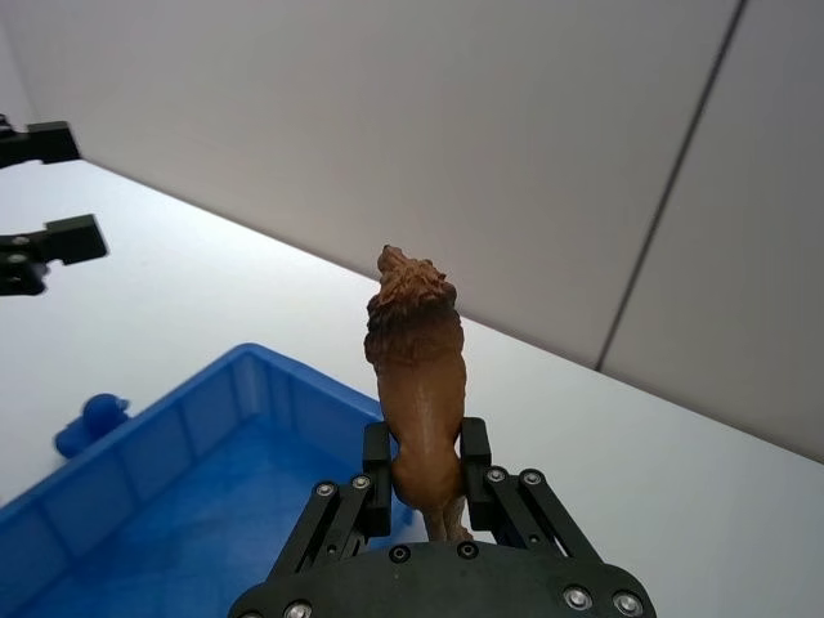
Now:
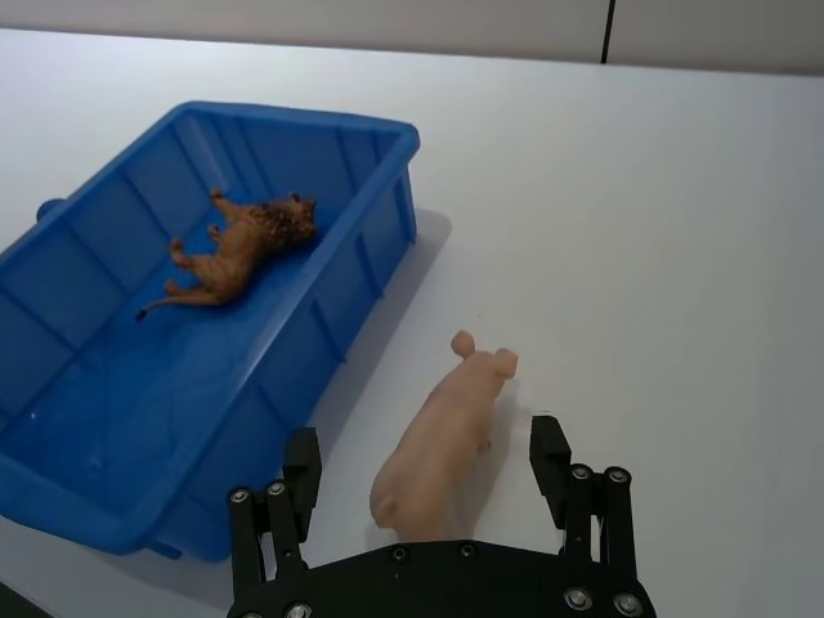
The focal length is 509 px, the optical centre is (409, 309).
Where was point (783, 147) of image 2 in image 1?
[732, 507]
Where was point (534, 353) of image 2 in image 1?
out of view
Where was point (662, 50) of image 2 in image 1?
[645, 376]
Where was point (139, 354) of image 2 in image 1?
[136, 580]
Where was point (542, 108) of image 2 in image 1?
[540, 402]
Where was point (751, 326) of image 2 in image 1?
out of view
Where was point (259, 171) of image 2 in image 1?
[291, 412]
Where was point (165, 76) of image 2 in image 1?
[224, 262]
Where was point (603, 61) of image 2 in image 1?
[598, 366]
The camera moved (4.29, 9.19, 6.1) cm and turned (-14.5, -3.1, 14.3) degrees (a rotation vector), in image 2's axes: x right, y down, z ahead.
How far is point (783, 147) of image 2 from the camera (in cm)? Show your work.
Match in image 1: (732, 507)
Lens distortion: small
Corrected for the turn = (732, 507) rotated by (14.5, 3.1, -14.3) degrees = (780, 289)
Shift in y = 289 − 147 = 142 px
Pixels from centre = 289 − 309 = -20 px
Depth = (focal length × move down − pixels from centre × move ahead) / shift = (509 × 9.19 − (-20) × 6.1) / 142 = (4677.71 − (-122)) / 142 = 4799.71 / 142 = 33.8 cm
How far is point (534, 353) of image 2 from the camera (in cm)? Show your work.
Match in image 1: out of view, so can't triangulate
Depth ≈ 26.0 cm
